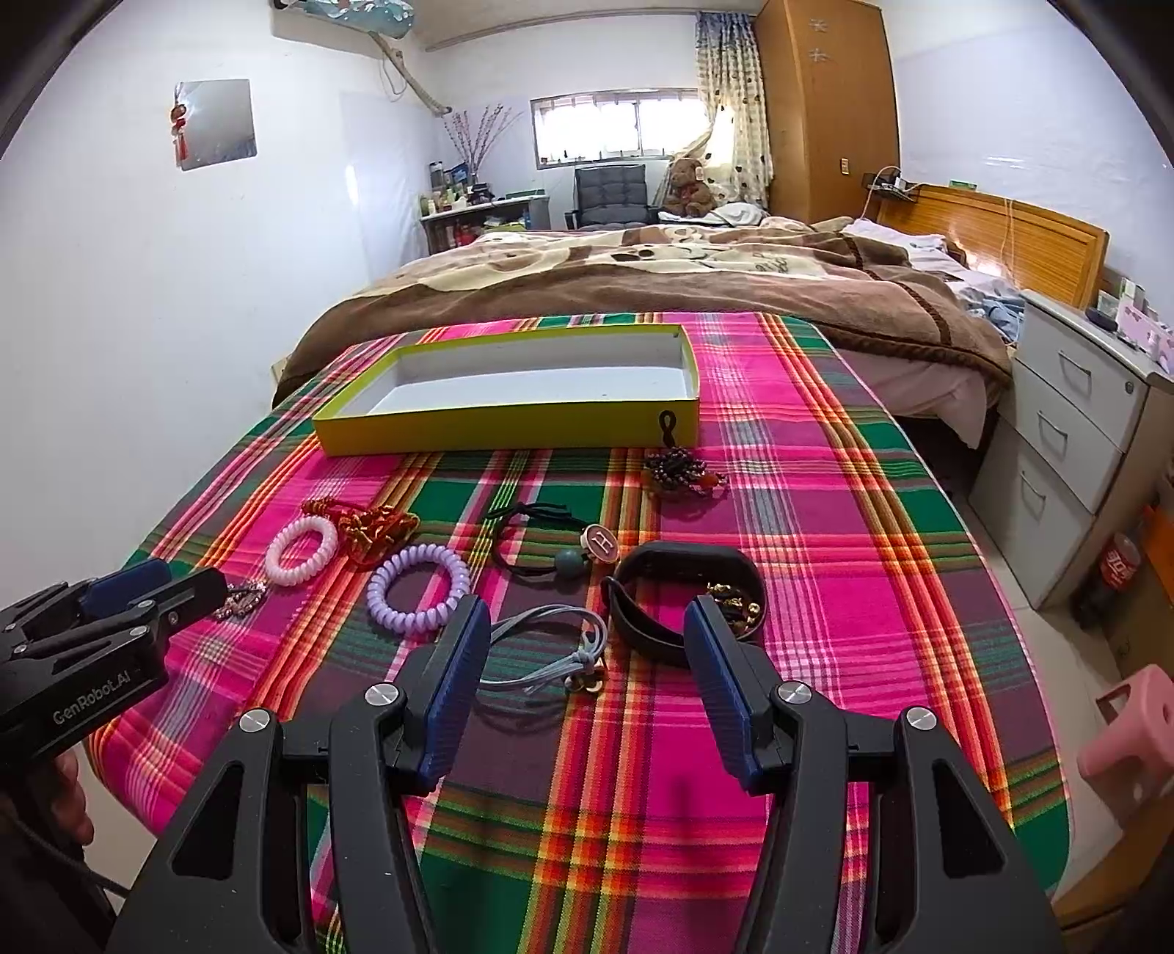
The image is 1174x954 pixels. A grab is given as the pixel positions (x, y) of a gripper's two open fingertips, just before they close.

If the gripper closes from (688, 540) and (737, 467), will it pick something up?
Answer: No

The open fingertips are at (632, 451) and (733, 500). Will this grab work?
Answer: Yes

